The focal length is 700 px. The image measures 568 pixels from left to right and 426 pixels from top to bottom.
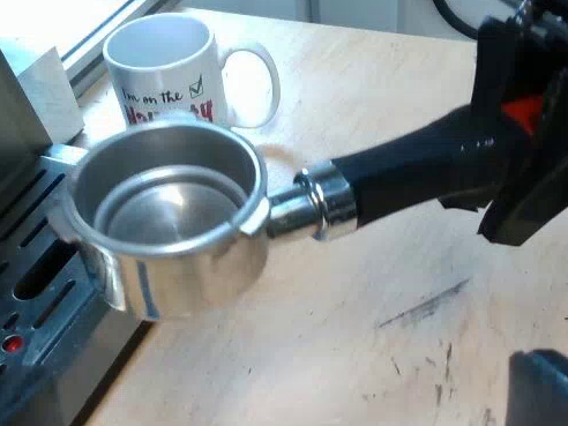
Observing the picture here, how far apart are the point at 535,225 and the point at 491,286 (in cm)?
16.8

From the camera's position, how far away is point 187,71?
49.4 centimetres

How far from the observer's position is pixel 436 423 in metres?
0.372

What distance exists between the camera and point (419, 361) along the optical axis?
0.402m

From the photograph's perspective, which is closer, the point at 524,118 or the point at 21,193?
the point at 524,118

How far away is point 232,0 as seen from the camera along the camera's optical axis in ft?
4.566

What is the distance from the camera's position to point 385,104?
596 millimetres

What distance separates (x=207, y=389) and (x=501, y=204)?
0.685 ft

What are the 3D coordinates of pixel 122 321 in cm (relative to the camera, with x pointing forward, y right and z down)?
(39.5, -9.2, 6.2)

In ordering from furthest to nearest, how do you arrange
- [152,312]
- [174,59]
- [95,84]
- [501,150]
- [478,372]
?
1. [95,84]
2. [174,59]
3. [478,372]
4. [501,150]
5. [152,312]

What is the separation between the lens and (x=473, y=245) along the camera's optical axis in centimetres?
46.6

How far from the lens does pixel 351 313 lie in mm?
432

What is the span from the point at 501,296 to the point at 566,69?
0.216m

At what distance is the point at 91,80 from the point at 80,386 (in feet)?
1.214

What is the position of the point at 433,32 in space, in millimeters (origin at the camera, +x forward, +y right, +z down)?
(1422, 294, -354)

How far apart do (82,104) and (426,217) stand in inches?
13.12

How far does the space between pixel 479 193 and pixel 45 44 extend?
16.06 inches

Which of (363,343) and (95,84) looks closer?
(363,343)

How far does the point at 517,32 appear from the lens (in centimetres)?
25.5

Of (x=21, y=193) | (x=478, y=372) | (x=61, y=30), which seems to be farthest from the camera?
(x=61, y=30)

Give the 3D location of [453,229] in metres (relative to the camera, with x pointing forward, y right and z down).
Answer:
(0.479, 0.115, 0.011)

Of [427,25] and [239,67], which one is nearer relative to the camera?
[239,67]

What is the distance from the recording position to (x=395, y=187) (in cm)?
24.4
